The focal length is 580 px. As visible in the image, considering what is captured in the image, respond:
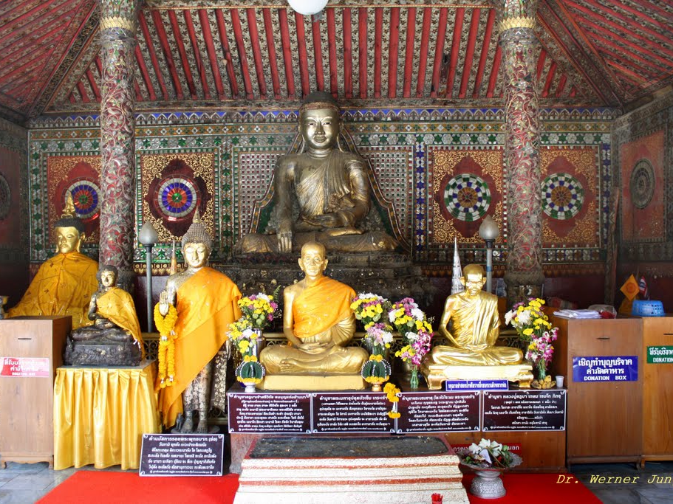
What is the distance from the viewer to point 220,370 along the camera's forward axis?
219 inches

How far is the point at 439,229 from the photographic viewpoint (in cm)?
983

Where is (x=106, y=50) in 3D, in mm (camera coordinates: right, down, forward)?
(-2812, -2460, 6940)

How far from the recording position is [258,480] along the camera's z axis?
13.1ft

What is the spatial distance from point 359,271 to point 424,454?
3594mm

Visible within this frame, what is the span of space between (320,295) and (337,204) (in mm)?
3784

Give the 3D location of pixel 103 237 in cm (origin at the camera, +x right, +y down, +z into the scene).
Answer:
(-278, -18, 679)

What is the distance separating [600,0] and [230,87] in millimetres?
5682

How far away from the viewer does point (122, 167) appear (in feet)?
22.5

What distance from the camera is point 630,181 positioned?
30.8 ft

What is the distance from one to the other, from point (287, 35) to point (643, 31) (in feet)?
16.6

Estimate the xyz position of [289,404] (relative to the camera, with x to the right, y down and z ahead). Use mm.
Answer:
(-413, 1324, 4994)

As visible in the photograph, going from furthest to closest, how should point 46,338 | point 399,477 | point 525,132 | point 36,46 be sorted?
point 36,46 → point 525,132 → point 46,338 → point 399,477

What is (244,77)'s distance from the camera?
960 cm

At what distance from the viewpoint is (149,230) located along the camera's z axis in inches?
286

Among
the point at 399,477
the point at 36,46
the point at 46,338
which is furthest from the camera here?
the point at 36,46

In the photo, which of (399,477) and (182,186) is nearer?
(399,477)

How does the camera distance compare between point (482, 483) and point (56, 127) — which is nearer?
point (482, 483)

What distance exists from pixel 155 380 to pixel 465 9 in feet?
22.9

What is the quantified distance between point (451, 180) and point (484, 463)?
6170 mm

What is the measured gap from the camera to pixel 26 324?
16.7ft

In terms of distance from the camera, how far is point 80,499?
426cm
